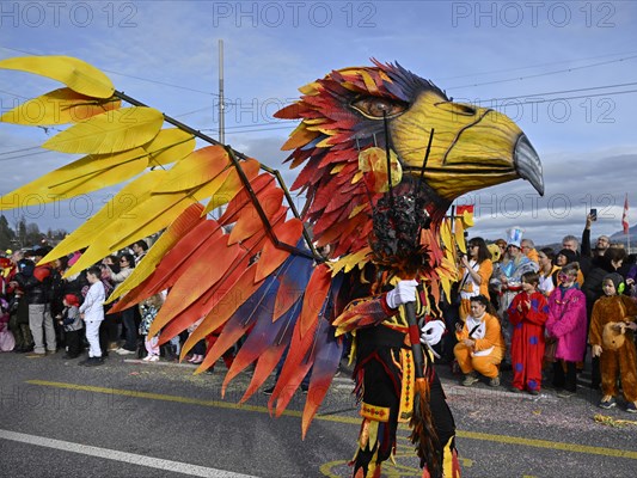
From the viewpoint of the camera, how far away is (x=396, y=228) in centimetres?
236

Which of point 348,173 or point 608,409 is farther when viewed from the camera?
point 608,409

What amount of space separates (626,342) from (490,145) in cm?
396

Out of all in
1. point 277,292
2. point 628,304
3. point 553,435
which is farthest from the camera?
point 628,304

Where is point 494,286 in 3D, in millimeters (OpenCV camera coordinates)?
(2247, 603, 7395)

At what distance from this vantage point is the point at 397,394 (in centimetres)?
268

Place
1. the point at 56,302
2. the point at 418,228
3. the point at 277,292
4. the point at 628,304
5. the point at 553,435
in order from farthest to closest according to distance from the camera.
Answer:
1. the point at 56,302
2. the point at 628,304
3. the point at 553,435
4. the point at 277,292
5. the point at 418,228

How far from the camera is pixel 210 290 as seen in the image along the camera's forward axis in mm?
2751

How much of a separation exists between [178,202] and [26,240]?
26794mm

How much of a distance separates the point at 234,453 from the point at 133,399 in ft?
7.29

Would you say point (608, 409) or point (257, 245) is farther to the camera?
point (608, 409)

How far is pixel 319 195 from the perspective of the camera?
2.72m

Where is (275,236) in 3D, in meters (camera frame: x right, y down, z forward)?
(-0.20, -0.01, 2.75)

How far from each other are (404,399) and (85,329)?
7.46 m

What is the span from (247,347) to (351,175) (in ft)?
3.20

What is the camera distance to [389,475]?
3.85 metres

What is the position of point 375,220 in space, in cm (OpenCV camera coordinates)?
(24, -8, 241)

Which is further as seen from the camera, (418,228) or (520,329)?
(520,329)

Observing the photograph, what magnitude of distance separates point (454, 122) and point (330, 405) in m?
3.68

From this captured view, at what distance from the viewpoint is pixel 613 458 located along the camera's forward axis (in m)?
4.13

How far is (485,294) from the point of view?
6853 millimetres

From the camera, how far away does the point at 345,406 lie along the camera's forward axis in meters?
5.57

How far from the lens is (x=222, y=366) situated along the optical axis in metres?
7.94
